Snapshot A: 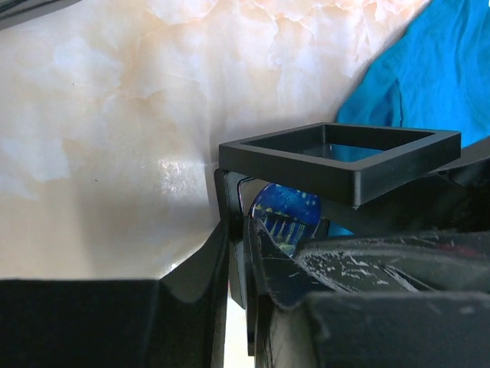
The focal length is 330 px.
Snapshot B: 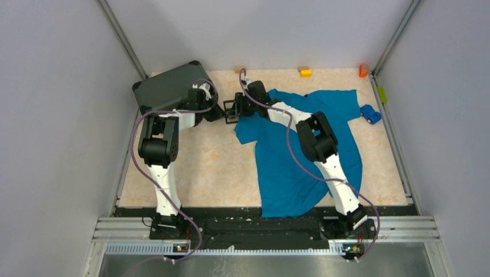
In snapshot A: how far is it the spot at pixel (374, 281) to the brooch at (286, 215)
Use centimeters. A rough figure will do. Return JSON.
{"estimate_cm": 5}
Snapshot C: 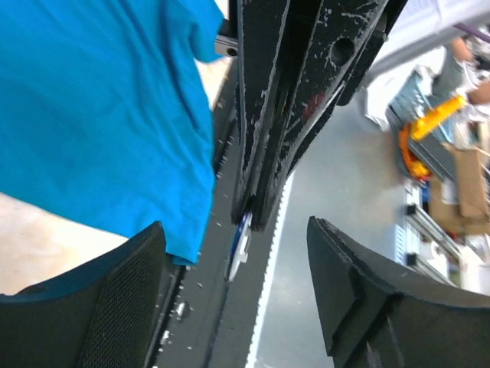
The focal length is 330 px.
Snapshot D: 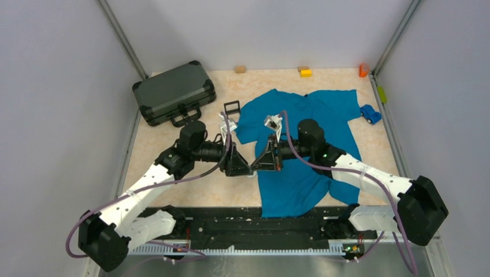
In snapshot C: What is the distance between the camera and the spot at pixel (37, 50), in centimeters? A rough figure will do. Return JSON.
{"estimate_cm": 31}
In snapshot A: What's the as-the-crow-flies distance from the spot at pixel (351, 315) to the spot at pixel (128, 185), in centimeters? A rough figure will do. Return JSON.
{"estimate_cm": 10}
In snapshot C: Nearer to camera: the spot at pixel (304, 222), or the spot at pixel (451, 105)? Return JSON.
{"estimate": "spot at pixel (304, 222)"}
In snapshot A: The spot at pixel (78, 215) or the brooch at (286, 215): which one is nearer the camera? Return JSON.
{"estimate": "spot at pixel (78, 215)"}
